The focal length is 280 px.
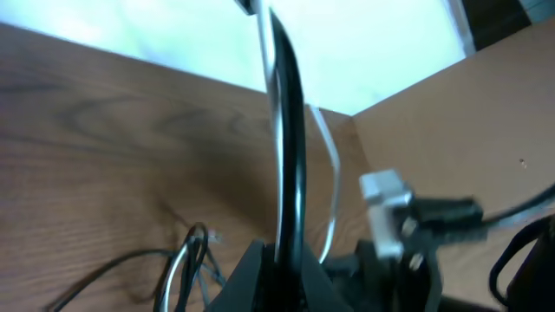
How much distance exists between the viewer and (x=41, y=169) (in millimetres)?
273

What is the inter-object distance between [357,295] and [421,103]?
78.5 centimetres

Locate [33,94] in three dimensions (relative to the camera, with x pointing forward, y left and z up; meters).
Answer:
(0.290, 0.257, 0.064)

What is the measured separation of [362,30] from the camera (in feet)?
1.642

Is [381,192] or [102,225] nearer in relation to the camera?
[381,192]

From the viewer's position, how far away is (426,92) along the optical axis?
817 millimetres

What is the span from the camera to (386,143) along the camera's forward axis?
0.883 meters

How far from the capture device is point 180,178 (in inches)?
15.18

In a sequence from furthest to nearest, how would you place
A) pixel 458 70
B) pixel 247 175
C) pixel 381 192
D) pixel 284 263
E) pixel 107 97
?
pixel 458 70, pixel 247 175, pixel 107 97, pixel 381 192, pixel 284 263

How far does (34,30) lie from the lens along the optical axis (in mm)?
313

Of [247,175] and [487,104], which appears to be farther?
[487,104]

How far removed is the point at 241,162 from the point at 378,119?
0.580m

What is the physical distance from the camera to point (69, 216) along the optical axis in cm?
27.7

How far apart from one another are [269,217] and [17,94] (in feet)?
1.187

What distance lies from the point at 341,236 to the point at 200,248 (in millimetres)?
370

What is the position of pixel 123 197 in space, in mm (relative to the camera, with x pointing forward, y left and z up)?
(321, 179, -47)

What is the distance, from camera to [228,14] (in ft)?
1.224
